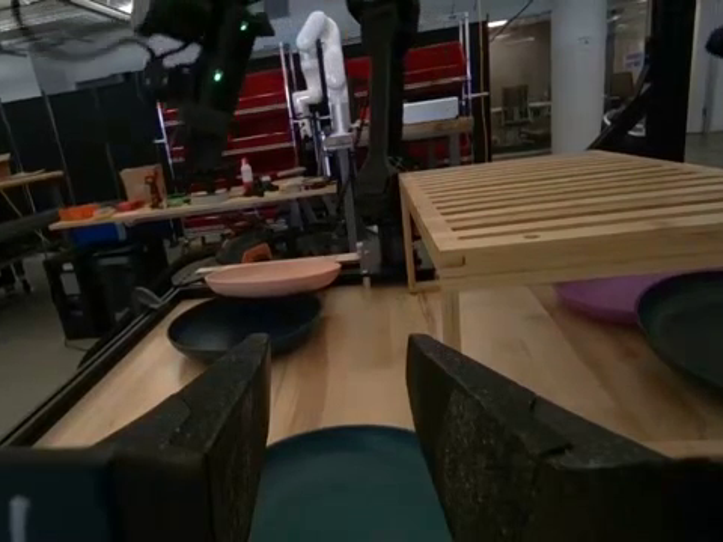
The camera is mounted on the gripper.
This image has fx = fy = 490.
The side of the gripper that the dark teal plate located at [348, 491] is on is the right.
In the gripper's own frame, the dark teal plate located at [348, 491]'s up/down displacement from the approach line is 20 cm down.
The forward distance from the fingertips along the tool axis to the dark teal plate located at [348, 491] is 17 cm.
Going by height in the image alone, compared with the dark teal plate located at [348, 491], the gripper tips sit higher.
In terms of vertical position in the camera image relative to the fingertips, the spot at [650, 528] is further down.
